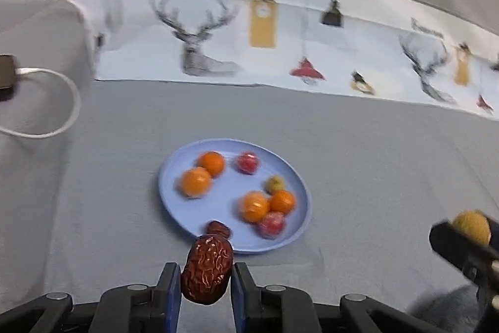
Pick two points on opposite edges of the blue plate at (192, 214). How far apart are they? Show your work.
Actual span ≈ 20.1 cm
Opposite edges: (162, 166), (308, 222)
Apparent span = √((308 − 162)² + (222 − 166)²) = 156 px
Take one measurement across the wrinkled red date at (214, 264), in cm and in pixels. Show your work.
Actual span ≈ 1.7 cm
Opposite edges: (188, 255), (230, 271)
Apparent span = √((230 − 188)² + (271 − 255)²) = 45 px
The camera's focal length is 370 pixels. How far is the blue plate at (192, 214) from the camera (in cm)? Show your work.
Distance from the camera = focal length × actual span / apparent span = 370 × 20.1 / 156 = 47.7 cm
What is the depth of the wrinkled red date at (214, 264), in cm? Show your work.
Distance from the camera = focal length × actual span / apparent span = 370 × 1.7 / 45 = 14.0 cm
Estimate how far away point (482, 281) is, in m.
0.125
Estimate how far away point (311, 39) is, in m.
0.769
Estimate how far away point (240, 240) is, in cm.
43.7
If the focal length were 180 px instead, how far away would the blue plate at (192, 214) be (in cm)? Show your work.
Distance from the camera = focal length × actual span / apparent span = 180 × 20.1 / 156 = 23.2 cm
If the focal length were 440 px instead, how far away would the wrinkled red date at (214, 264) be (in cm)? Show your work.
Distance from the camera = focal length × actual span / apparent span = 440 × 1.7 / 45 = 16.6 cm
